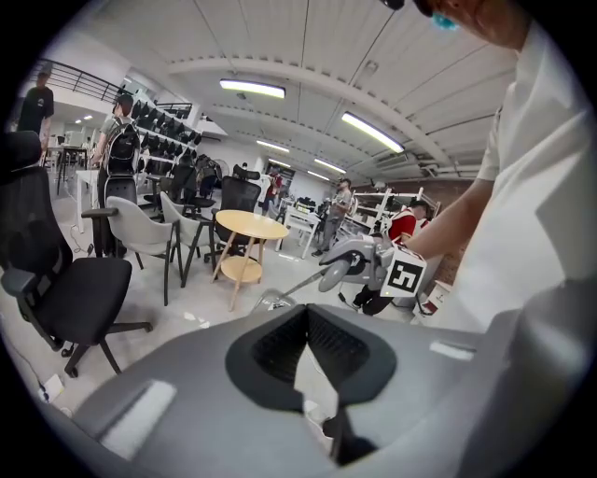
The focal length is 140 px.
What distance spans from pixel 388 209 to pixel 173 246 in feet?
12.240

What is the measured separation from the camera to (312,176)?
15.786 feet

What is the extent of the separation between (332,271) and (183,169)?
2291 mm

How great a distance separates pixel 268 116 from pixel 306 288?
401.8 centimetres

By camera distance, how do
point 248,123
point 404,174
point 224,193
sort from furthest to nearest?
1. point 248,123
2. point 404,174
3. point 224,193

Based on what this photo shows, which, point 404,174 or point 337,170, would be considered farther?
point 337,170

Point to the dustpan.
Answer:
[270, 299]

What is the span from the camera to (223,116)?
10.067 feet

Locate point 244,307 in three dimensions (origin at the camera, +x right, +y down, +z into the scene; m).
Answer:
(-0.487, 0.603, 1.100)

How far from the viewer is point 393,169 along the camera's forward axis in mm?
2826

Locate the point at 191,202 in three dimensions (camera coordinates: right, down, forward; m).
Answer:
(-1.862, -0.618, 2.004)

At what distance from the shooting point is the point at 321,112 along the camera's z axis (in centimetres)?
226.0

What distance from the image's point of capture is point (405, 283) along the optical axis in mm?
205

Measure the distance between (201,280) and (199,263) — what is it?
29.0 cm

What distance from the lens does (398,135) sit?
194.2 cm

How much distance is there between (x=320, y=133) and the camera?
309.7 cm

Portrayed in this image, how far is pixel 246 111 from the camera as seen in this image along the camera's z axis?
276.5 centimetres

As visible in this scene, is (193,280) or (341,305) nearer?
(193,280)
